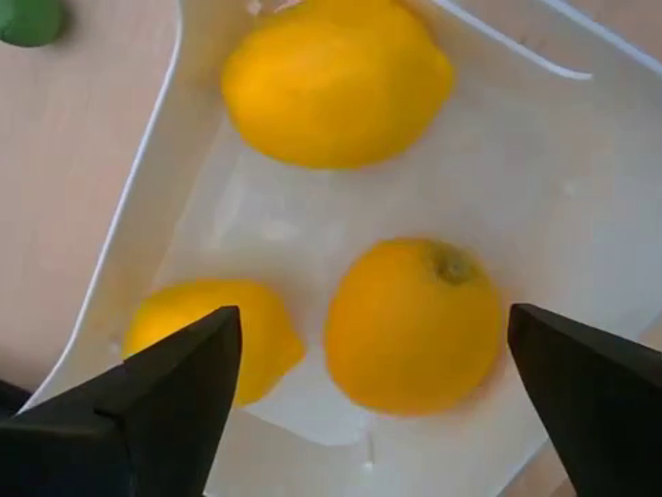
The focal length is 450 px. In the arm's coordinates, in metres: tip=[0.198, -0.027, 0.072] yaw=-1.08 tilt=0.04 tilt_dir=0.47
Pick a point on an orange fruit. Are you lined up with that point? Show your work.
Orange fruit: pixel (415, 312)
Spot straight below the gripper: (360, 257)
Gap right in the image: about 0.017 m
Gap up in the image: about -0.013 m
Image right, in the arm's axes = (cos(yaw), sin(yaw)) = (cos(-1.08), sin(-1.08)) = (0.471, -0.882)
Image up, in the arm's axes = (-sin(yaw), cos(yaw)) = (0.882, 0.471)
Move = gap right * image right + gap up * image up = 0.017 * (0.471, -0.882) + (-0.013) * (0.882, 0.471) = (-0.003, -0.021) m
Goal = tip + move = (0.198, -0.027) + (-0.003, -0.021) = (0.195, -0.048) m
Length of the move = sqrt((-0.003)^2 + (-0.021)^2) = 0.021 m
Lined up (within 0.02 m)? 0.021 >= 0.02, so no
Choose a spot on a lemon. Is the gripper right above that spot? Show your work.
Lemon: pixel (182, 303)
Spot straight below the gripper: (360, 257)
Gap right in the image: about -0.061 m
Gap up in the image: about -0.010 m
Image right, in the arm's axes = (cos(yaw), sin(yaw)) = (cos(-1.08), sin(-1.08)) = (0.471, -0.882)
Image up, in the arm's axes = (-sin(yaw), cos(yaw)) = (0.882, 0.471)
Move = gap right * image right + gap up * image up = -0.061 * (0.471, -0.882) + (-0.010) * (0.882, 0.471) = (-0.038, 0.049) m
Goal = tip + move = (0.198, -0.027) + (-0.038, 0.049) = (0.160, 0.022) m
Length of the move = sqrt((-0.038)^2 + 0.049^2) = 0.062 m
Lined up (within 0.02 m)? 0.062 >= 0.02, so no
